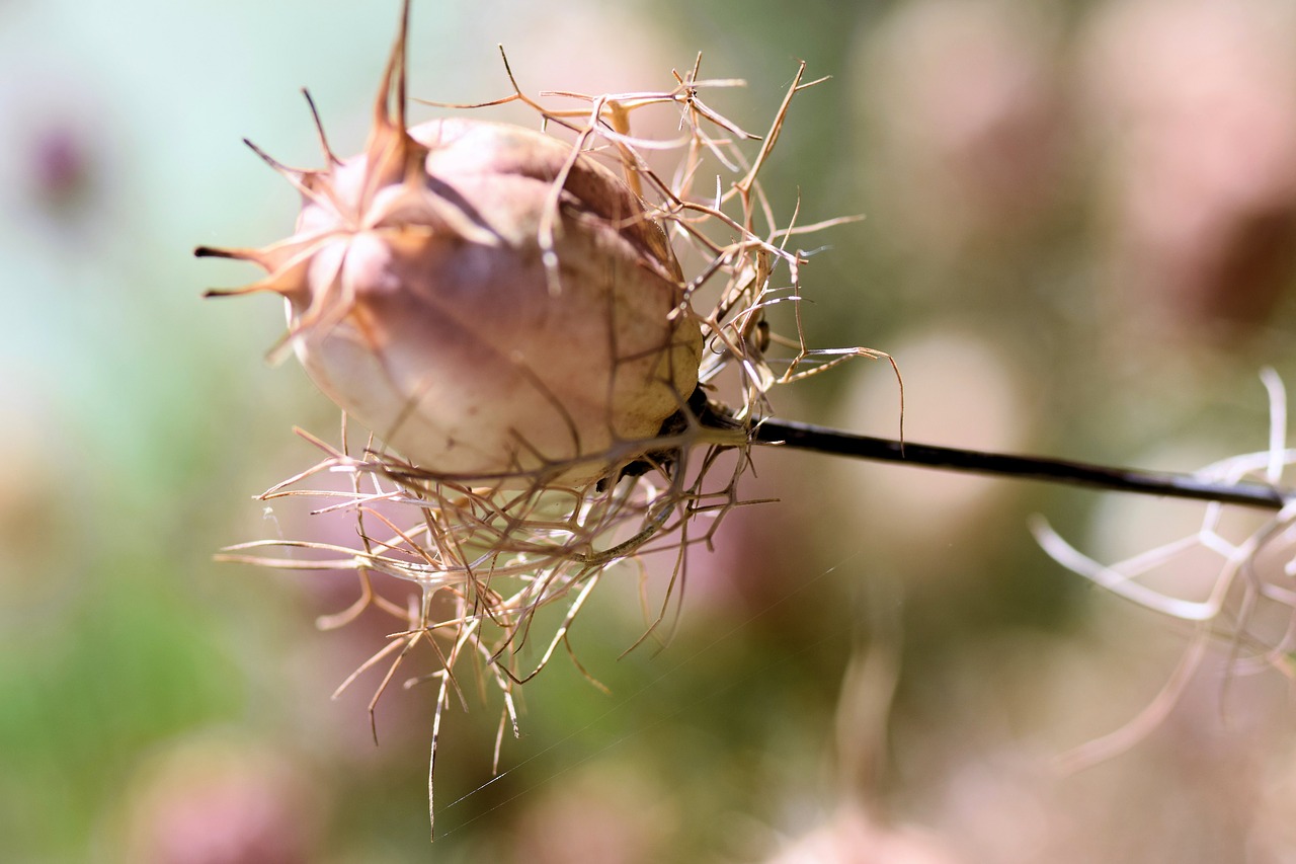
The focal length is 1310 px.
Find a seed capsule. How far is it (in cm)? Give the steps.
Pixel: (482, 299)
Edge pixels: (276, 166), (680, 407)
Size in pixels = √((680 − 276)² + (407 − 166)²) = 470 px
True size ≈ 2.8 cm
Depth = focal length × true size / size in pixels = 1310 × 2.8 / 470 = 7.8 cm
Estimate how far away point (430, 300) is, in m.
0.075
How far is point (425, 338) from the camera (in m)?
0.075
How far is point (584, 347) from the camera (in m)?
0.079
